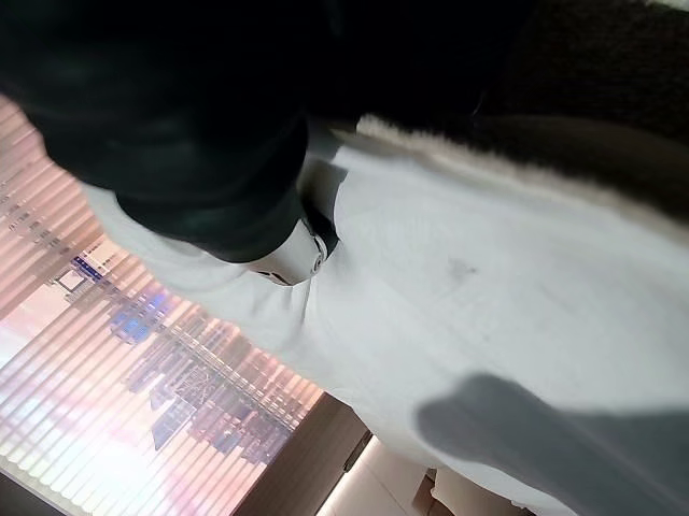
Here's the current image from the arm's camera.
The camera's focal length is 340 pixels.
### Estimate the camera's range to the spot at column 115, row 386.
The distance from the camera to the spot at column 115, row 386 is 83.3 centimeters.

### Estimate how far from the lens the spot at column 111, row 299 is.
The camera sees the spot at column 111, row 299 at a depth of 83.4 centimeters.

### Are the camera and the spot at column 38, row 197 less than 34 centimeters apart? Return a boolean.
False

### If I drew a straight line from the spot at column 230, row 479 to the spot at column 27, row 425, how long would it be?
The spot at column 230, row 479 and the spot at column 27, row 425 sit about 50.2 centimeters from each other.

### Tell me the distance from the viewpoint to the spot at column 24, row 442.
The depth of the spot at column 24, row 442 is 75.9 centimeters.

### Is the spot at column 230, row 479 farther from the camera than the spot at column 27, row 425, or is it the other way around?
Seen from the camera, of the spot at column 230, row 479 and the spot at column 27, row 425 the further one is the spot at column 230, row 479.

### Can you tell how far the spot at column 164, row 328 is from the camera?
The depth of the spot at column 164, row 328 is 87.7 centimeters.

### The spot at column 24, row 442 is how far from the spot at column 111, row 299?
Measured point to point, the spot at column 111, row 299 and the spot at column 24, row 442 are 36.8 centimeters apart.

